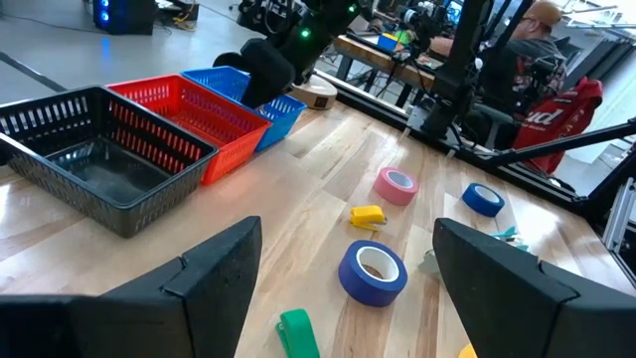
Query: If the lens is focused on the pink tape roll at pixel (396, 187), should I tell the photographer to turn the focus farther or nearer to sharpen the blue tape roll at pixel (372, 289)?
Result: nearer
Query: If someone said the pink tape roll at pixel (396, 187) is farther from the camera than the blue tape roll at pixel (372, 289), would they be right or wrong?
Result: right
